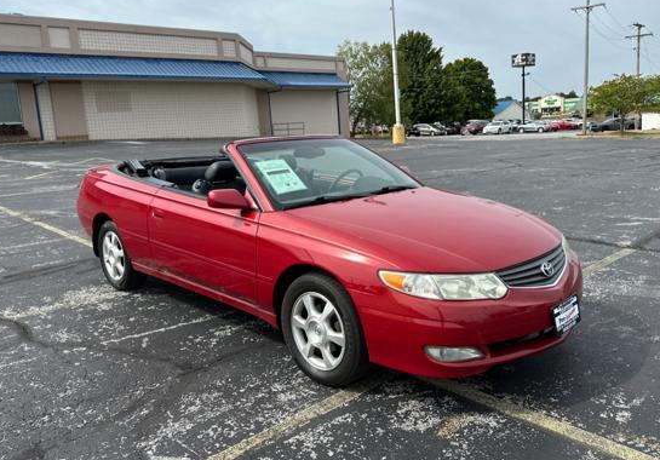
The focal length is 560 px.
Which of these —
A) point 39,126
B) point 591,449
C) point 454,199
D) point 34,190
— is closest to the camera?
point 591,449

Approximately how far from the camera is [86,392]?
3.36 metres

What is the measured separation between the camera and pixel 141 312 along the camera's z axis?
4.65 meters

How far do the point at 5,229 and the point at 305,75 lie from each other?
35559mm

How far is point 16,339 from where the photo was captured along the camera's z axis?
420 cm

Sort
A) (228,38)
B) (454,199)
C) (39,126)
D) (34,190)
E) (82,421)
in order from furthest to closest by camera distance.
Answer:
(228,38), (39,126), (34,190), (454,199), (82,421)

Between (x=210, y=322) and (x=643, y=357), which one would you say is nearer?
(x=643, y=357)

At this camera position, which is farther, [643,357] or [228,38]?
[228,38]

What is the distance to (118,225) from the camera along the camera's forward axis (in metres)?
5.03

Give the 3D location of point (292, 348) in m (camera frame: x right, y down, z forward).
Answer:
(-0.22, 0.71, 3.43)

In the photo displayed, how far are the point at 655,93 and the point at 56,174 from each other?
125 ft

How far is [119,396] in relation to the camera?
130 inches

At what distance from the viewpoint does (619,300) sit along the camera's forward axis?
14.7ft

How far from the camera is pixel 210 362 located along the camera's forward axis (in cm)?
370

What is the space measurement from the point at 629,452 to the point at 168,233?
3.29m

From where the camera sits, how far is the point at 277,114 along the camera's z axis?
41097mm

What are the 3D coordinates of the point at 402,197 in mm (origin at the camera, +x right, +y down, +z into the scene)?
(512, -226, 3947)

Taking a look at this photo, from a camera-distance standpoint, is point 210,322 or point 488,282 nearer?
point 488,282

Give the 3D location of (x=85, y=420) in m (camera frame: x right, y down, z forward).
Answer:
(-1.29, 1.01, 3.06)

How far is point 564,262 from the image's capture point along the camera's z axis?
10.9ft

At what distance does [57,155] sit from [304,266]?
70.2 feet

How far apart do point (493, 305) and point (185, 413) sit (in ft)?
5.66

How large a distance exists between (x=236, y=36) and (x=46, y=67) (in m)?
11.5
